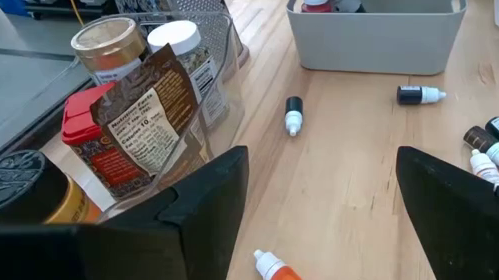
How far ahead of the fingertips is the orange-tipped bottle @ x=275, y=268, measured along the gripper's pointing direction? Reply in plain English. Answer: The orange-tipped bottle @ x=275, y=268: 7.1cm.
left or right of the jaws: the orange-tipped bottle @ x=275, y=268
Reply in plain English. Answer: Looks like left.
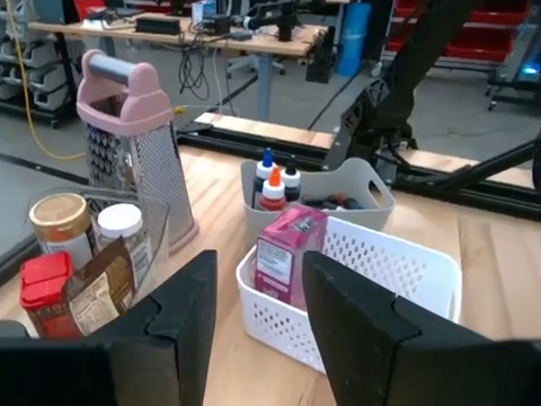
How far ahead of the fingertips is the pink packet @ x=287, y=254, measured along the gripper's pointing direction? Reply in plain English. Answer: The pink packet @ x=287, y=254: 19.7cm.
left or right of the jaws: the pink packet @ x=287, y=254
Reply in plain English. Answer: Looks like right.
